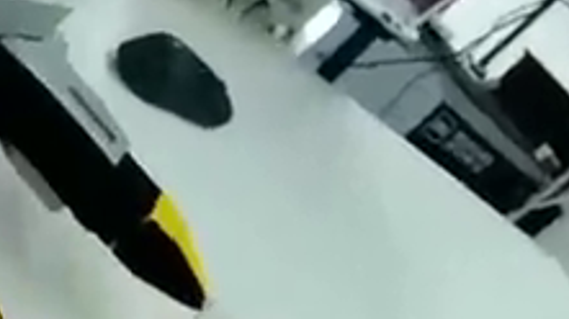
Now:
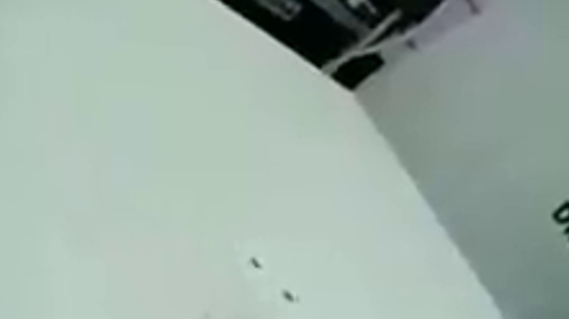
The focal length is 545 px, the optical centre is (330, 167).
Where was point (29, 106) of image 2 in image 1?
out of view
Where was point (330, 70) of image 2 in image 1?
[514, 218]
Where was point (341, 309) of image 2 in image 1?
out of view
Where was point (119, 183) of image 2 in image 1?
out of view
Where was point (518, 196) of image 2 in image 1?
out of view
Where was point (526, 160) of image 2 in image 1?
out of view
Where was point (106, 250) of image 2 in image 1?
out of view
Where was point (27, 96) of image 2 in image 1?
out of view
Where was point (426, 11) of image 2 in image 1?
out of view
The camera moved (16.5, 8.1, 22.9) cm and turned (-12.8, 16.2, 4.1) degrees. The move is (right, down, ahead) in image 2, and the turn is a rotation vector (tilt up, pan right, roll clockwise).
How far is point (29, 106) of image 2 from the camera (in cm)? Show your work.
Same point in image 1: out of view, so can't triangulate
Depth by eye ≈ 28.5 cm
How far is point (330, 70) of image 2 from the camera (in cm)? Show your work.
Same point in image 1: (514, 218)
Lens distortion: too large to triangulate
Depth by eye ≈ 274.7 cm
